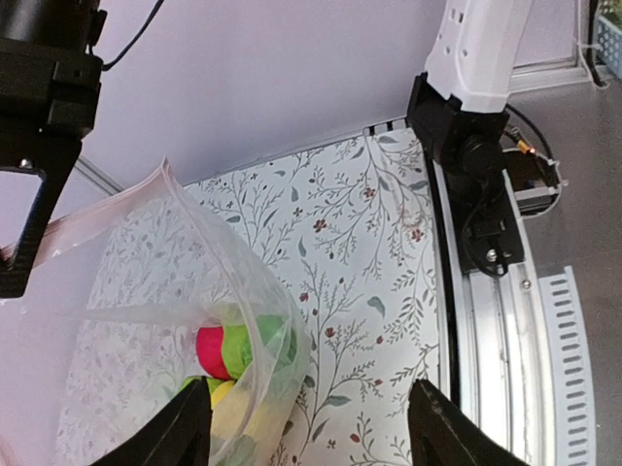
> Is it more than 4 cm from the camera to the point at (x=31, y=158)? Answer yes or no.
Yes
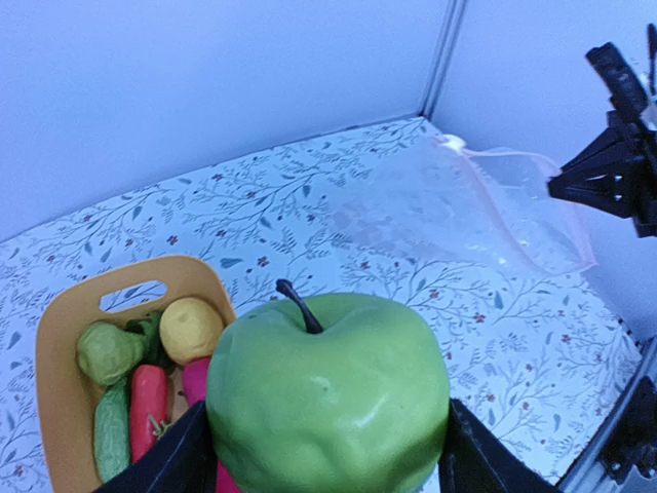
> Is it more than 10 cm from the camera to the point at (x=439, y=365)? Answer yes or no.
No
